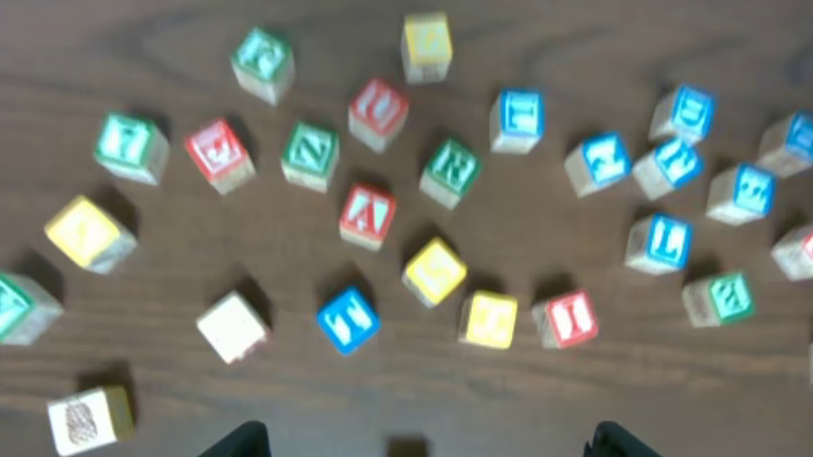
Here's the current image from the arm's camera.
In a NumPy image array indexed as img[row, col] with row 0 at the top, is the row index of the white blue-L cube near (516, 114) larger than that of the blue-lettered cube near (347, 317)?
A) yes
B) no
B
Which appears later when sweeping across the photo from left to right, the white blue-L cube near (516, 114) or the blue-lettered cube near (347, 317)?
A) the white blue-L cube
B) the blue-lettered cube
A
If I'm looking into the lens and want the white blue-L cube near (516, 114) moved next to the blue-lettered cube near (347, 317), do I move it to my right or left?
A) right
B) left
A
